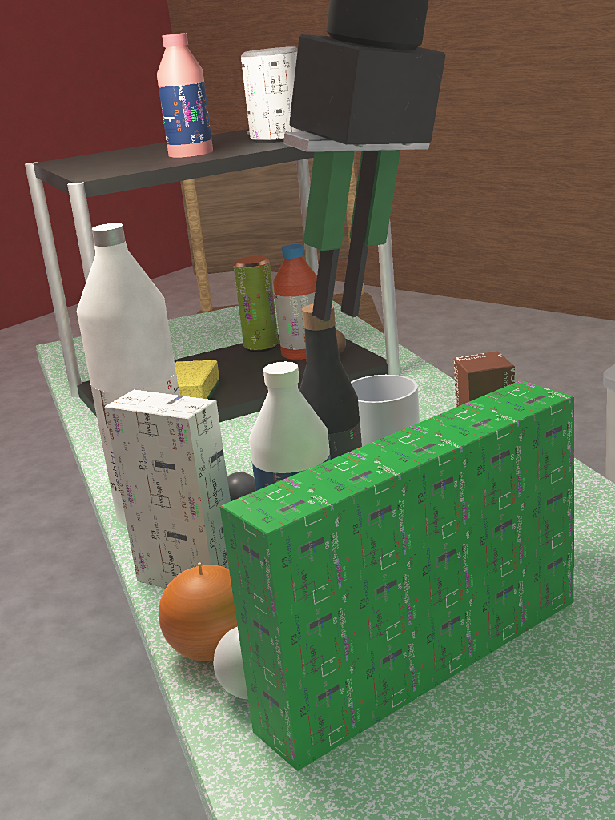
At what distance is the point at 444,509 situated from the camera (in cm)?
74.2

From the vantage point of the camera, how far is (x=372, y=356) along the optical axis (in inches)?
56.92

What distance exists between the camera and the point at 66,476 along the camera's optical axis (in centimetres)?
281.2

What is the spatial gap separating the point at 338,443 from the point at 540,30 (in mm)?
2830

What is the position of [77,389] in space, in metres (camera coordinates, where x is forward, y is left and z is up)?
(1.457, 0.329, 0.029)

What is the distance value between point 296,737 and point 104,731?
1197mm

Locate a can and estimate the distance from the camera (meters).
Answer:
[256,303], 1.481 meters

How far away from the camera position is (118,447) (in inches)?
36.13

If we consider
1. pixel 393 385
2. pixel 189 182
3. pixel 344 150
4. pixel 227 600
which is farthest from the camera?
pixel 189 182

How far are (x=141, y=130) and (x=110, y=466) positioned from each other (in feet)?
12.303

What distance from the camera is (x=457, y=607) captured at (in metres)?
0.779

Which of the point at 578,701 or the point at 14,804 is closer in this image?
the point at 578,701

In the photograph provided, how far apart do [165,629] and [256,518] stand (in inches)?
8.23

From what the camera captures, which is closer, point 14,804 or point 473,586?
point 473,586

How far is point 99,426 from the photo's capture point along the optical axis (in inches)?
41.58

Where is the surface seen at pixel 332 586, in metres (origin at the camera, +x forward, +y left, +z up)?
(0.692, -0.017, -0.120)

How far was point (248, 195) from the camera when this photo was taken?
96.07 inches

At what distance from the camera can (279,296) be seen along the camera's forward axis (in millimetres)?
1443
